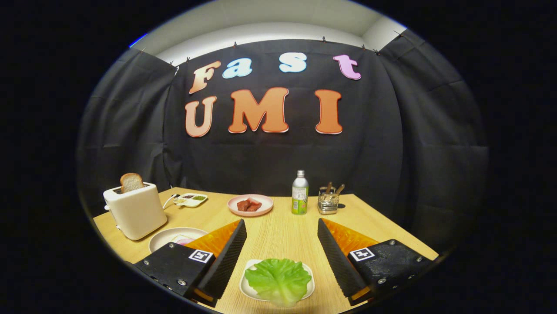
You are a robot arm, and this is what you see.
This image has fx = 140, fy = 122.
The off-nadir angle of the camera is 84 deg.
